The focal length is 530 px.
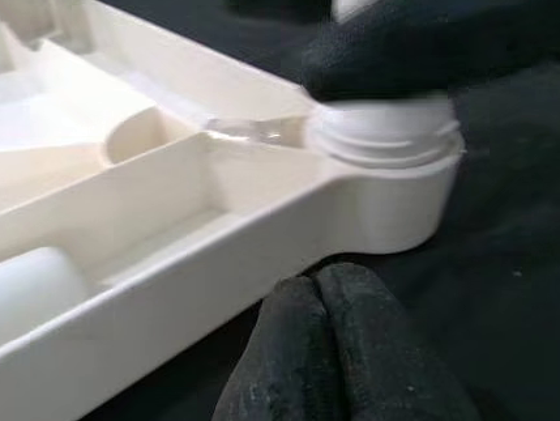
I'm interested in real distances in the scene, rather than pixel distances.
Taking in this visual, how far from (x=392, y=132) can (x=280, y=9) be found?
5.5cm

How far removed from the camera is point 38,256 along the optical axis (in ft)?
0.524

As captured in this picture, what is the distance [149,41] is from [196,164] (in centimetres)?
13.2

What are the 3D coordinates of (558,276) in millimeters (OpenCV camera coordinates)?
(104, 25, 198)

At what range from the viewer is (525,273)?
19.8 centimetres

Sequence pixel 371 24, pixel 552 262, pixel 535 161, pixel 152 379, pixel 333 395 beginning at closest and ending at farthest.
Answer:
pixel 333 395 < pixel 371 24 < pixel 152 379 < pixel 552 262 < pixel 535 161

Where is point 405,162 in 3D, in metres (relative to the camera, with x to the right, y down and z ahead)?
(0.043, -0.016, 0.184)

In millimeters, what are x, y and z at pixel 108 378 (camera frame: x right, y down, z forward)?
(-47, 46, 145)

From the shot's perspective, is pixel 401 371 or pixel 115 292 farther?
pixel 115 292

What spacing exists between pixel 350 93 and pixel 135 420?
106 millimetres

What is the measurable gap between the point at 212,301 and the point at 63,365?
4.7 cm

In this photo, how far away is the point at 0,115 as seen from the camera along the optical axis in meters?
0.300

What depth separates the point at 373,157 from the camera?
185mm

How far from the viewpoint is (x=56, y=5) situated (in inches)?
14.75

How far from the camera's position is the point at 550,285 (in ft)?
0.635

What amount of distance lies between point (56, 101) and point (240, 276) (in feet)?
0.663

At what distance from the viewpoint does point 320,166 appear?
192 millimetres

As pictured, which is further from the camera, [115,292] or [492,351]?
[492,351]

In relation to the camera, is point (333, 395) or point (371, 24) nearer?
point (333, 395)

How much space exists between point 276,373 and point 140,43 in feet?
0.946

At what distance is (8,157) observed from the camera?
195 millimetres

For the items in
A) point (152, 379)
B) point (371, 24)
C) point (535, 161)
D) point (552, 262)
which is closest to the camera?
point (371, 24)

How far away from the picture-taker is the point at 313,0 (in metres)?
0.180
